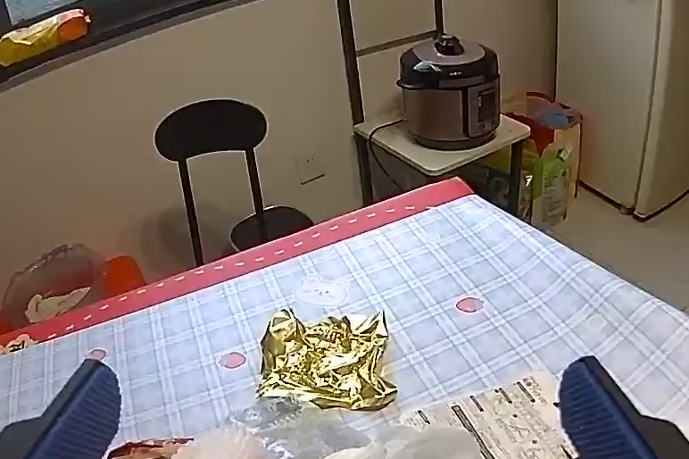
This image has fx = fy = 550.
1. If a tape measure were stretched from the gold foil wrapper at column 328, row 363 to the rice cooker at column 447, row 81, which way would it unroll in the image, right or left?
right
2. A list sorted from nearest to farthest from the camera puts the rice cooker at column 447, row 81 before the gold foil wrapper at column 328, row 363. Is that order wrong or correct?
wrong
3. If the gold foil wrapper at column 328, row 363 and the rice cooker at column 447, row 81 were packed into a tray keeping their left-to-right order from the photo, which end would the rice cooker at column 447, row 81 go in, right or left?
right
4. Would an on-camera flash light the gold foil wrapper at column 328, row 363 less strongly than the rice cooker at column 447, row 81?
no
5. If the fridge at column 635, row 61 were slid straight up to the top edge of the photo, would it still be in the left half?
no
